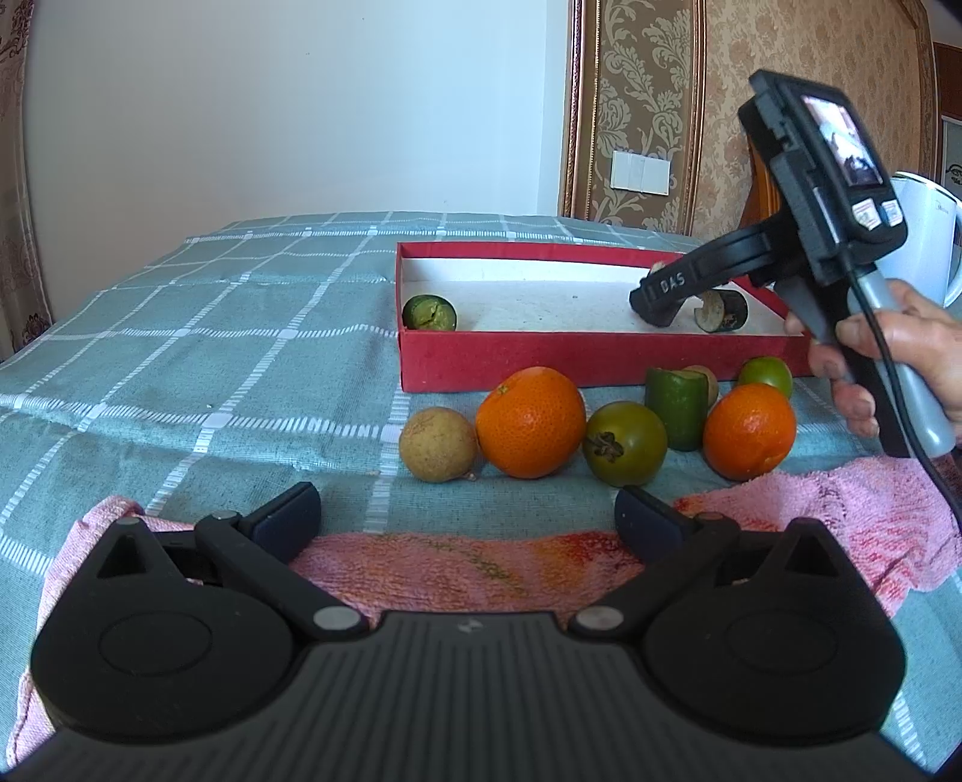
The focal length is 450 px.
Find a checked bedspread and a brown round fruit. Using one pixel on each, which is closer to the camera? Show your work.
Checked bedspread: pixel (181, 373), depth ≈ 22.9 cm
Brown round fruit: pixel (439, 444), depth ≈ 15.8 cm
Comparison: 15.8 < 22.9
Closer: brown round fruit
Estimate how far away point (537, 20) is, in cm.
75.1
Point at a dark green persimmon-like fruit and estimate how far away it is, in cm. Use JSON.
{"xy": [626, 444], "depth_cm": 15.6}
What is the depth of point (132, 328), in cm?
28.6
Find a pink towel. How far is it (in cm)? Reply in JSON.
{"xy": [481, 566], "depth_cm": 11.8}
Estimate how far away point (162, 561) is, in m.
0.066
